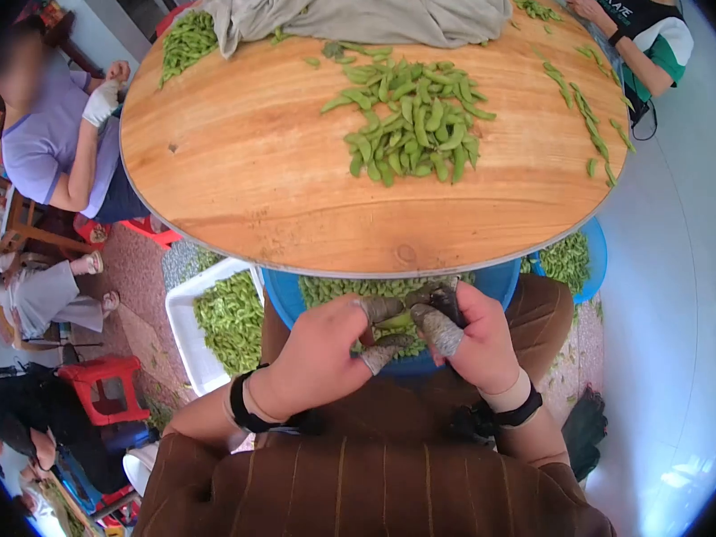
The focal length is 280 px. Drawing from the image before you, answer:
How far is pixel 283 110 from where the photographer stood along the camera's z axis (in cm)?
30.6

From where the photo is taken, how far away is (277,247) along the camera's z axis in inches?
11.07

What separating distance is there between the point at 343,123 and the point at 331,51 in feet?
0.496

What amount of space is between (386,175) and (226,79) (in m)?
0.319

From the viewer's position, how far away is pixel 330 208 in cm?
28.2

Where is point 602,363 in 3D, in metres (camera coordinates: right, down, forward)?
(1.230, 0.492, 0.909)

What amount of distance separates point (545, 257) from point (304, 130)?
3.099 ft

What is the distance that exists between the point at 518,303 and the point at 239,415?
45.6 cm

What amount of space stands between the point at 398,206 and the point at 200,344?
87.4 cm

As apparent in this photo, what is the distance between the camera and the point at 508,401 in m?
0.210

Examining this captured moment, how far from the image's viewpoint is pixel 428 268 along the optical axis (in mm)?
268

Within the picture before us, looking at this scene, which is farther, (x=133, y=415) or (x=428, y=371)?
(x=133, y=415)

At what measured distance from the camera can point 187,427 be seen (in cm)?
23.2

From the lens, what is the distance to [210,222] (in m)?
0.293

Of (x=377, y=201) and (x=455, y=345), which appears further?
(x=377, y=201)

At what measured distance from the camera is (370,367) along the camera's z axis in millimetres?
218

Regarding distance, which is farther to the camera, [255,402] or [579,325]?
[579,325]

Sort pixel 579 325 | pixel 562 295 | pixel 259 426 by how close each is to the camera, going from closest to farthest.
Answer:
1. pixel 259 426
2. pixel 562 295
3. pixel 579 325

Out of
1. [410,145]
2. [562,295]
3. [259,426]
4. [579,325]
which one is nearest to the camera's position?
[259,426]

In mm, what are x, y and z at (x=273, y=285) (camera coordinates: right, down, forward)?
(-136, 27, 429)

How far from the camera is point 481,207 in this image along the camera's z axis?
27.1 centimetres

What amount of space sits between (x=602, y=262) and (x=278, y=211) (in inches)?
49.90

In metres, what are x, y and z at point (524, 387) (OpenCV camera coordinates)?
(0.161, 0.117, 0.214)
